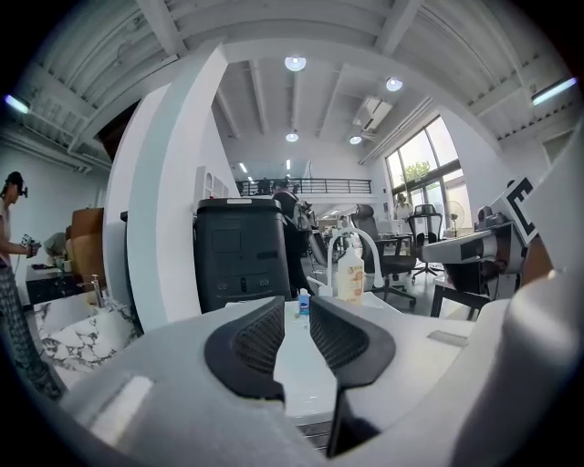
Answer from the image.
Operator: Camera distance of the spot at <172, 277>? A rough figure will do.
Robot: 436 mm.
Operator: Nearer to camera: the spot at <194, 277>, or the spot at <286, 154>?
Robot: The spot at <194, 277>.
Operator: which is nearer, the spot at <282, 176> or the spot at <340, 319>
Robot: The spot at <340, 319>.
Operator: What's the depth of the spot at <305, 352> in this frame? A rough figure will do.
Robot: 335 mm.
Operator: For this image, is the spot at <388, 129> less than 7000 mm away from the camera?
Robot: Yes.
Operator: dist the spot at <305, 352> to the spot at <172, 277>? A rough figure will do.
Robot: 566 mm.
